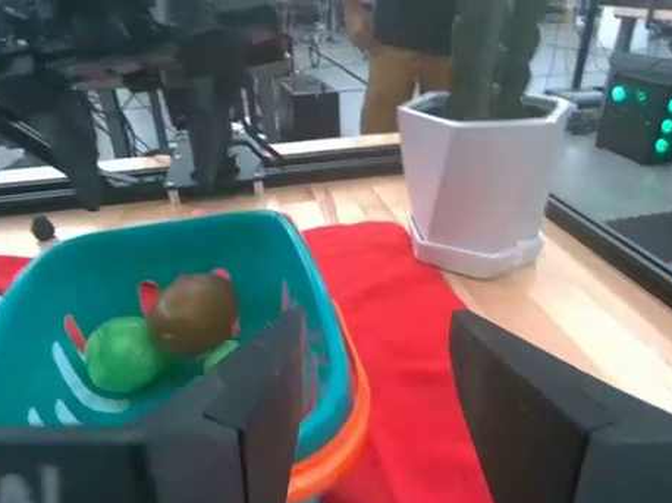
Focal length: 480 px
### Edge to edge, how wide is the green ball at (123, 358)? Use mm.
approx. 44 mm

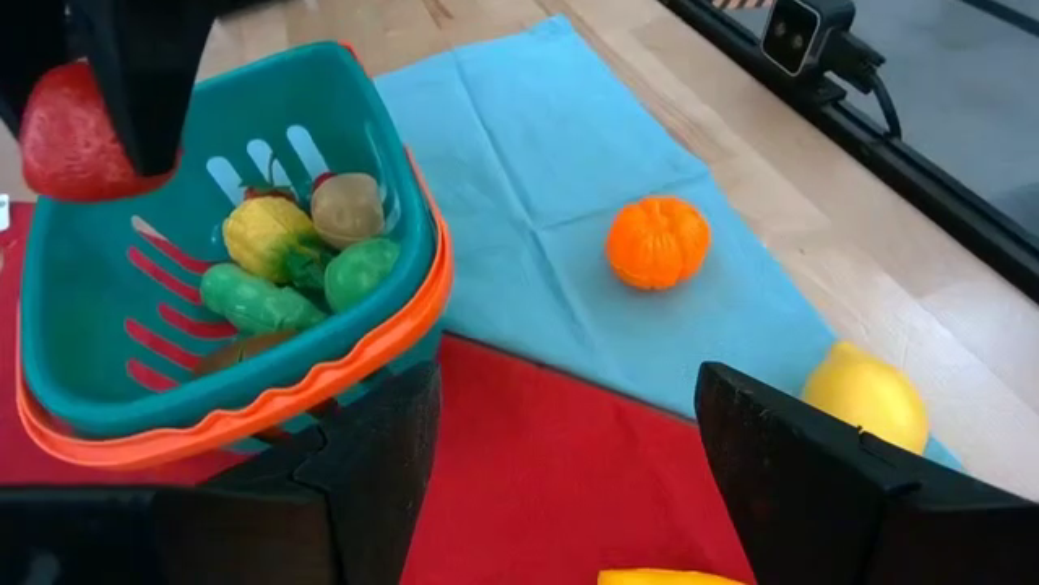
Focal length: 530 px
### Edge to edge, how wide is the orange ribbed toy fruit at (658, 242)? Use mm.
approx. 50 mm

